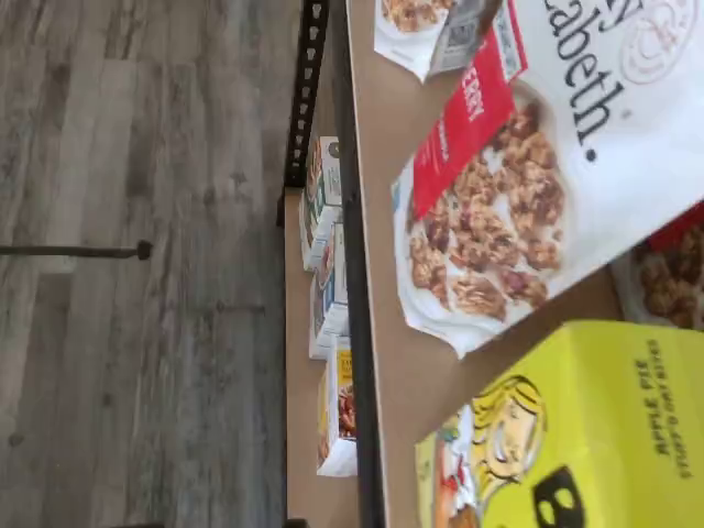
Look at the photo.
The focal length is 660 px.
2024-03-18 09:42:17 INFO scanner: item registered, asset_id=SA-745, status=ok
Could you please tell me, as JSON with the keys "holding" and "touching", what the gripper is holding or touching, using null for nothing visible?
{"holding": null, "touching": null}
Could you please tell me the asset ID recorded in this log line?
SA-745
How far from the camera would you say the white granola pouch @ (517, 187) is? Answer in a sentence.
Seen from the camera, the white granola pouch @ (517, 187) lies at a depth of 27.0 cm.
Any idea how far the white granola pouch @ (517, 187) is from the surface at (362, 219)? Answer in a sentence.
The real-world distance between the white granola pouch @ (517, 187) and the surface at (362, 219) is approximately 14.4 cm.
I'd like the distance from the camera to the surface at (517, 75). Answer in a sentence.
The range from the camera to the surface at (517, 75) is 27.3 cm.
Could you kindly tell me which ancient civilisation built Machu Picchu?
The Inca
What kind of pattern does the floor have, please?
Wood-grain planks
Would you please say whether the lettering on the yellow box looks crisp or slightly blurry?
Slightly blurry
